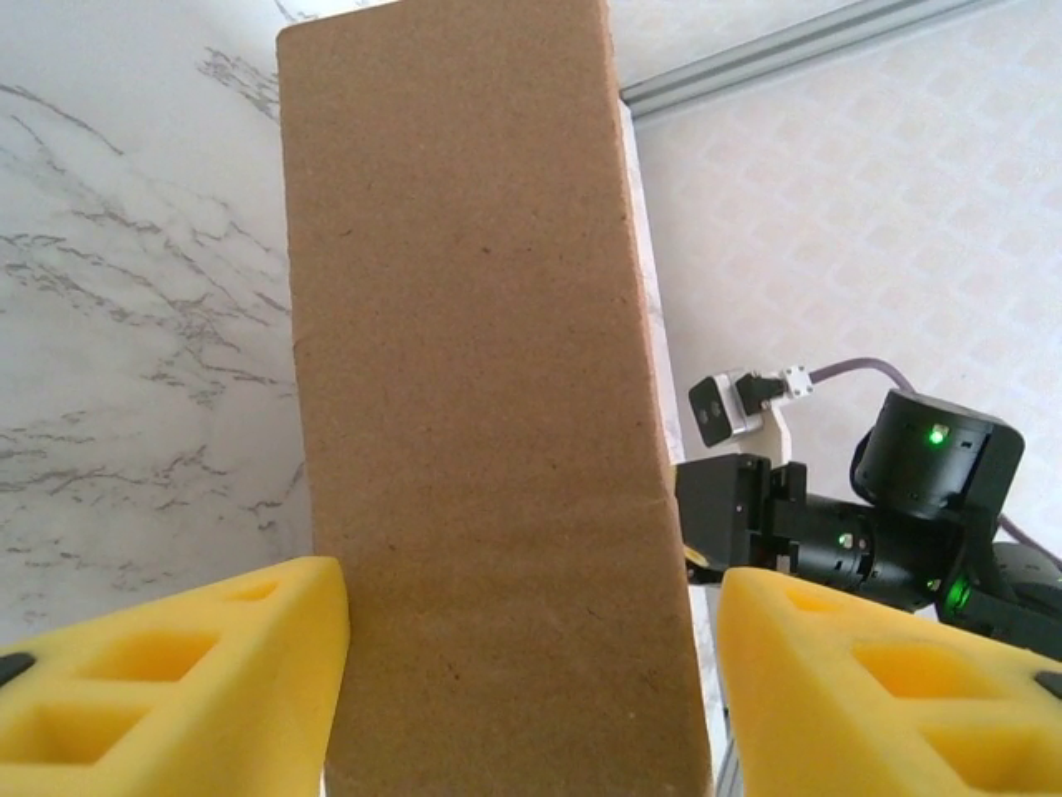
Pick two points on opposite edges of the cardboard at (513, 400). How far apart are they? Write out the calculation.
Real size: about 5.1 cm
Endpoints: (302, 416), (652, 390)
Apparent size = sqrt((652 - 302)^2 + (416 - 390)^2) = 351 px
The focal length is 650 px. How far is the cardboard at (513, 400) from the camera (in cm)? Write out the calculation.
Distance from the camera = focal length * real size / apparent size = 650 * 5.1 / 351 = 9.4 cm
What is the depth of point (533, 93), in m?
0.095
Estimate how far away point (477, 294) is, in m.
0.094
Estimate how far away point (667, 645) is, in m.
0.085
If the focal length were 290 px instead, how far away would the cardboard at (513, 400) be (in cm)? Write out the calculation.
Distance from the camera = focal length * real size / apparent size = 290 * 5.1 / 351 = 4.2 cm
